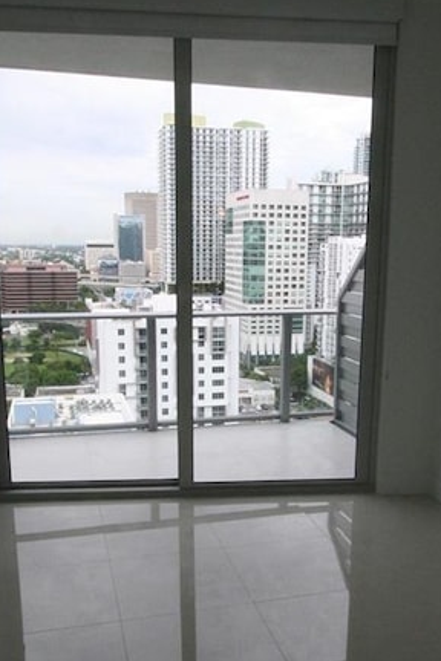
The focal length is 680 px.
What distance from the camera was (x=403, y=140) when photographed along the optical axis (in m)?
3.71

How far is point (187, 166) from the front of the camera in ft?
12.2

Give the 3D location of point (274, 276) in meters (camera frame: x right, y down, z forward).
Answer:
(0.35, -0.32, 4.26)

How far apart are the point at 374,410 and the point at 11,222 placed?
230 cm

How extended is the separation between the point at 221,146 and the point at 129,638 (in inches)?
100

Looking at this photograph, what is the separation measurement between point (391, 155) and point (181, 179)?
1146 mm

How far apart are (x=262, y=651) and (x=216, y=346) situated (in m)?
2.38

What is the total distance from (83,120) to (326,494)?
2502 millimetres

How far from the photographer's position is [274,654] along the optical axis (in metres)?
2.27

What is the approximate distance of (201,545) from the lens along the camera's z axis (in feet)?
10.5

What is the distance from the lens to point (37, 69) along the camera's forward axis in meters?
3.73

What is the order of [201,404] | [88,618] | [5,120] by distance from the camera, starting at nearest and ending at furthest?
[88,618], [5,120], [201,404]

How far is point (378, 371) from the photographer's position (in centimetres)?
391

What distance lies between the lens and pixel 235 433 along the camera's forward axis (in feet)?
16.5

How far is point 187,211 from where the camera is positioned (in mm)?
3756

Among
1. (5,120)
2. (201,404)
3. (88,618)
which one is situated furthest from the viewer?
(201,404)

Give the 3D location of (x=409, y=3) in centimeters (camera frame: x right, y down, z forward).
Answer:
(98, -166, 362)

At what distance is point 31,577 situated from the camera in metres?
2.87

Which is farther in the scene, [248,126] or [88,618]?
[248,126]

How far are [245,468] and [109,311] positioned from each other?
1355 mm

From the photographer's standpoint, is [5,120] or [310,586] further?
[5,120]

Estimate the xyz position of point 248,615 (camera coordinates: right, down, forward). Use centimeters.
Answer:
(11, 112, 253)

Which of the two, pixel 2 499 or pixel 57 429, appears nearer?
pixel 2 499
